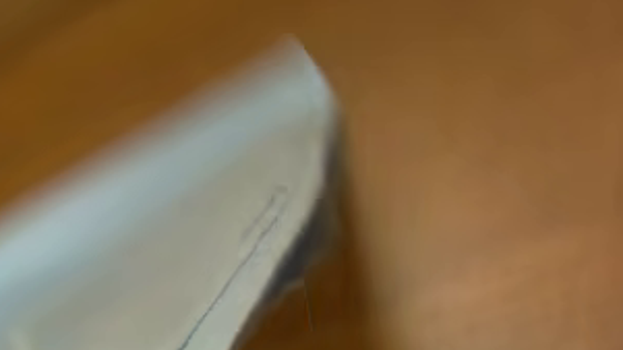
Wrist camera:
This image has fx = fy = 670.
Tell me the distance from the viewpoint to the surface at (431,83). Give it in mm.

517 millimeters

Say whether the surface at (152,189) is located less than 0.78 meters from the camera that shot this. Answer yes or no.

Yes

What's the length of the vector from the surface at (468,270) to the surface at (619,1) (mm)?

208 millimeters

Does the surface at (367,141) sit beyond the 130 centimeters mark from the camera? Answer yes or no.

No

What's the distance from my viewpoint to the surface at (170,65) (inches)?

23 inches

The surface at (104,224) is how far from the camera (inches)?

21 inches

